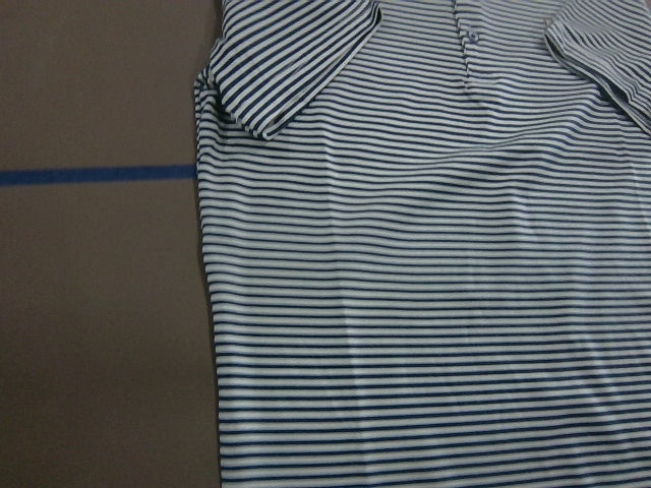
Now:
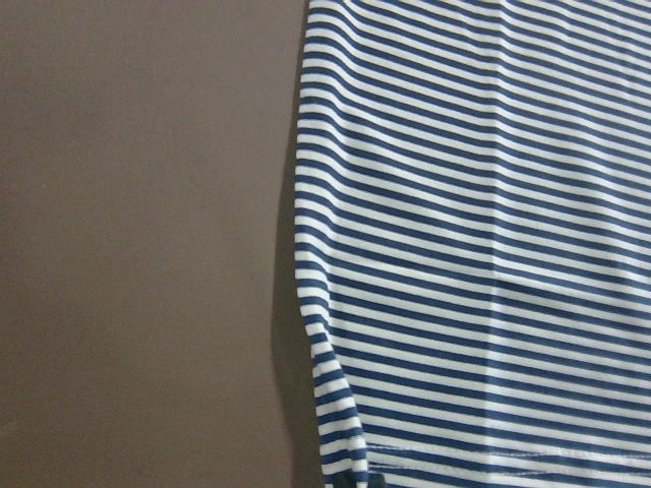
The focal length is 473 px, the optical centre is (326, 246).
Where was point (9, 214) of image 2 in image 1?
out of view
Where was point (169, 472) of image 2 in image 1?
out of view
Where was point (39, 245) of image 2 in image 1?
out of view
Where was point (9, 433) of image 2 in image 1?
out of view
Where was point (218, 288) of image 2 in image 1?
out of view
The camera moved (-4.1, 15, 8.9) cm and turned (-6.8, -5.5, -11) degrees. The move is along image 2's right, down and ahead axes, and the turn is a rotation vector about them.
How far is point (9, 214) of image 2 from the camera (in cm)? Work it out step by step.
Same point in image 1: out of view, so can't triangulate
Depth by eye: about 16.0 cm
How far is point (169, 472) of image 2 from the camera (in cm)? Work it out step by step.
Same point in image 1: out of view, so can't triangulate
Depth by eye: about 15.8 cm
